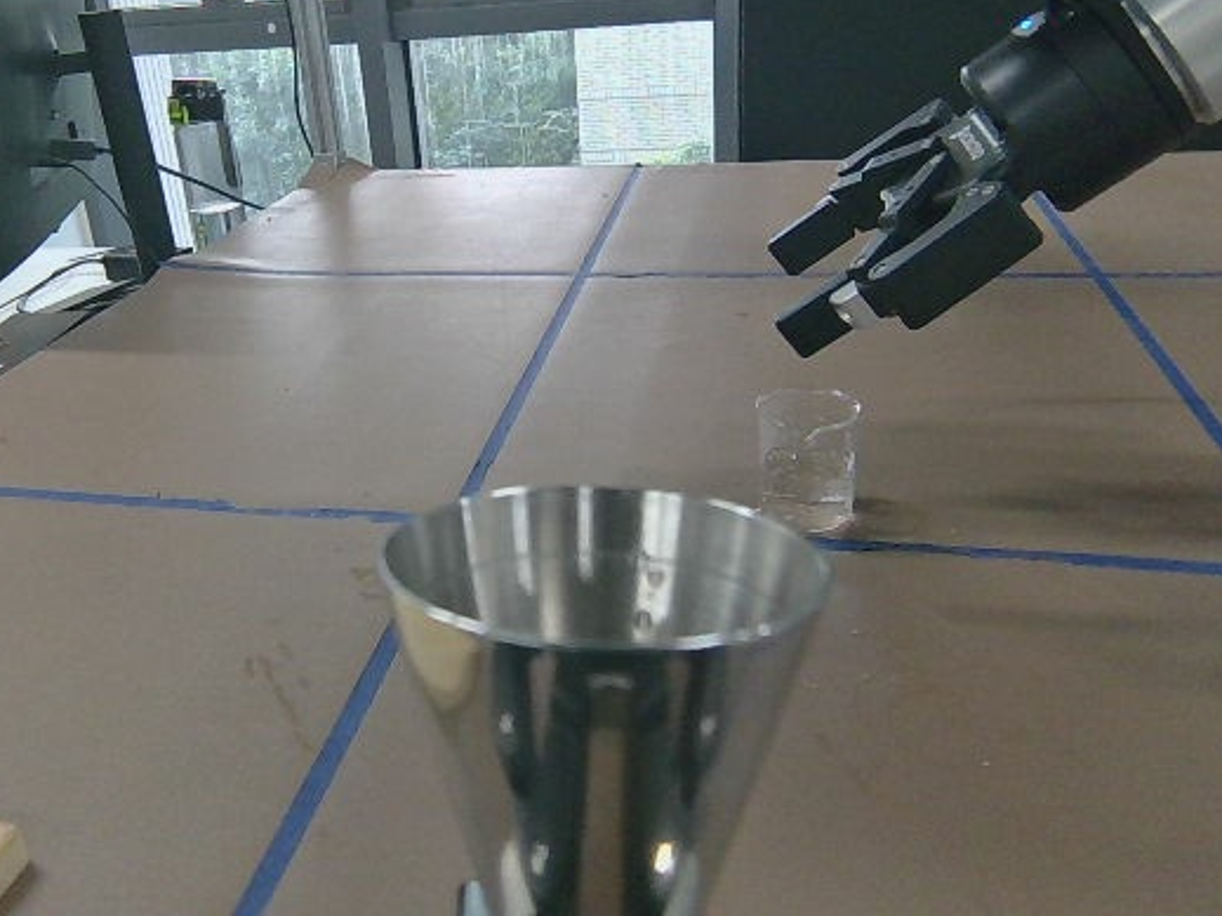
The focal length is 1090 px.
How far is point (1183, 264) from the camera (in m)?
0.84
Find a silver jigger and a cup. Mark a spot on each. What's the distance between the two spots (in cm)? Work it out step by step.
Silver jigger: at (627, 745), depth: about 19.0 cm
Cup: at (806, 474), depth: about 54.0 cm
Difference across the image: about 12.9 cm
Depth difference = 54.0 - 19.0 = 35.0 cm
Straight-line distance = sqrt(difference across the image^2 + depth difference^2) = sqrt(12.9^2 + 35.0^2) = 37.3 cm
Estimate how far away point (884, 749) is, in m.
0.40
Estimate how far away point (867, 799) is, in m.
0.38
